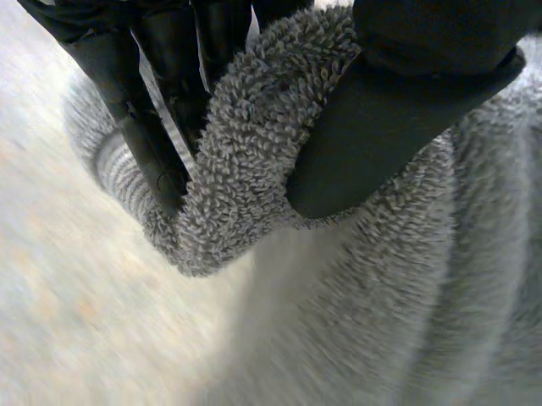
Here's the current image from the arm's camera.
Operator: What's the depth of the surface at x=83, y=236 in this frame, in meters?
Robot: 0.594 m.
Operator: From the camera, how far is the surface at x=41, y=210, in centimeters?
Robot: 59.0 cm.
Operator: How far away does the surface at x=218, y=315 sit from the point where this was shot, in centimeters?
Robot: 60.9 cm.
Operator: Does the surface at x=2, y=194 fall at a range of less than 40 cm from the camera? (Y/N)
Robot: N.
